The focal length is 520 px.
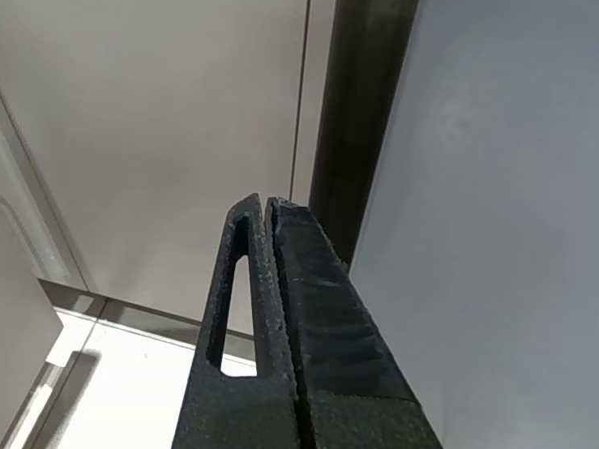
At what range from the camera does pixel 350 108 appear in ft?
1.238

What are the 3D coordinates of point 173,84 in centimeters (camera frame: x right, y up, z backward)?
(-11.6, 12.8, -46.9)

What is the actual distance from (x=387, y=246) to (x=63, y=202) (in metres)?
0.428

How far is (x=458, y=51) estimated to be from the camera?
313 mm

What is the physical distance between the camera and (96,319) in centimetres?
88.7

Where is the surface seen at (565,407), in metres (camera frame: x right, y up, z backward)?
(0.276, -0.192, -0.583)

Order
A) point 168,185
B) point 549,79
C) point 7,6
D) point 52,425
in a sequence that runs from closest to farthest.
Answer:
point 549,79
point 7,6
point 168,185
point 52,425

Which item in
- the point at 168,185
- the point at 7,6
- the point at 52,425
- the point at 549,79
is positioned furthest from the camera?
the point at 52,425

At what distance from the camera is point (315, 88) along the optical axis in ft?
1.488

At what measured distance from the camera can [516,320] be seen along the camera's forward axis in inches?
19.29

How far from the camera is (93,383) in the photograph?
830 millimetres

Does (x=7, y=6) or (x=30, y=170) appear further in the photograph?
(x=30, y=170)

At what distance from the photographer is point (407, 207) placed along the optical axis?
42.0 cm

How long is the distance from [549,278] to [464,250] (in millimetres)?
68

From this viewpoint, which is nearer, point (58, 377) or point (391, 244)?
point (391, 244)

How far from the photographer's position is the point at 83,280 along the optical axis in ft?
2.680

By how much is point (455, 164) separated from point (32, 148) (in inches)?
18.20

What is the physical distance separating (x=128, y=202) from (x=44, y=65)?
199 millimetres

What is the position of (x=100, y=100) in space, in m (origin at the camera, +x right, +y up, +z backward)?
(-0.197, 0.123, -0.496)

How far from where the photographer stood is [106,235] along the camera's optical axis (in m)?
0.691

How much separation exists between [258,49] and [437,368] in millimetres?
390

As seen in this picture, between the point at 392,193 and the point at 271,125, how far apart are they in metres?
0.143

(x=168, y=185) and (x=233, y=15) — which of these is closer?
(x=233, y=15)
